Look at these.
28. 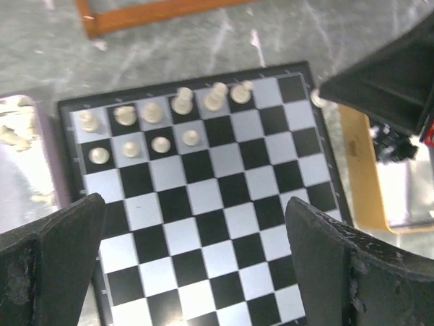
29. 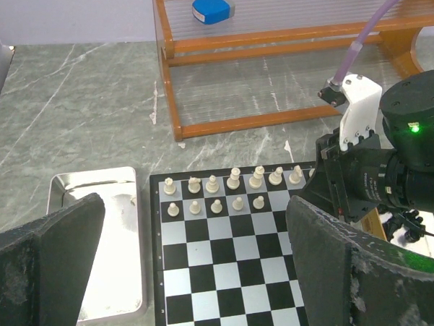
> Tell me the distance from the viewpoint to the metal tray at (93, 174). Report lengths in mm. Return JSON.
{"answer_mm": 445}
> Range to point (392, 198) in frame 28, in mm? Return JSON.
{"answer_mm": 382}
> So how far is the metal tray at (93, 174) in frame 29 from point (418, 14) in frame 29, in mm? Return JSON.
{"answer_mm": 555}
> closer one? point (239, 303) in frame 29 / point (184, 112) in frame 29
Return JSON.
{"answer": "point (239, 303) in frame 29"}
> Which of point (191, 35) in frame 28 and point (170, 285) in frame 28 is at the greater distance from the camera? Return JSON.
{"answer": "point (191, 35) in frame 28"}
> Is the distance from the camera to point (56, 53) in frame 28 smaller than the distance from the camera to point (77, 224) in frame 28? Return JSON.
{"answer": false}
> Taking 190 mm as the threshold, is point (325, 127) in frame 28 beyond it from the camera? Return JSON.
{"answer": true}
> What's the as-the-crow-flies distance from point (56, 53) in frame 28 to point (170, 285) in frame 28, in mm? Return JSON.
{"answer_mm": 268}
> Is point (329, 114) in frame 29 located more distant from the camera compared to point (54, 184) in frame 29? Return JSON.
{"answer": true}
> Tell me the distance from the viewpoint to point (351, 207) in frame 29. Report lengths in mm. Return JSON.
{"answer_mm": 335}
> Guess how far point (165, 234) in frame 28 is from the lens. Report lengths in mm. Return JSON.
{"answer_mm": 307}
